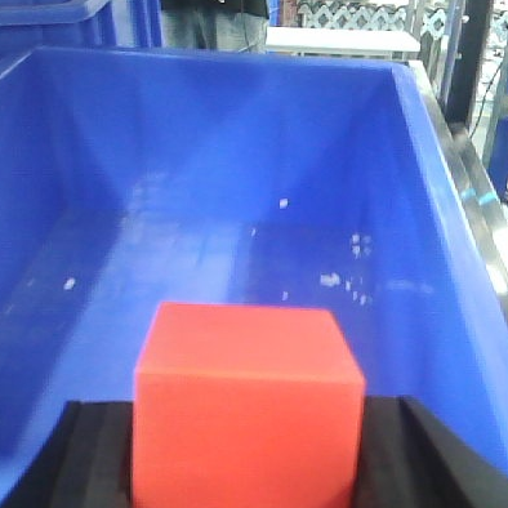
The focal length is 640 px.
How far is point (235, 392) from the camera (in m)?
0.093
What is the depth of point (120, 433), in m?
0.105
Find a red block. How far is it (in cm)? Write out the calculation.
Pixel: (248, 433)
Edges: (133, 432), (360, 442)
Span in the image = √((360 − 133)² + (442 − 432)²) = 227 px
Actual span ≈ 3.5 cm
Distance = focal length × actual span / span in the image = 640 × 3.5 / 227 = 9.9 cm
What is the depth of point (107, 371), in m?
0.482
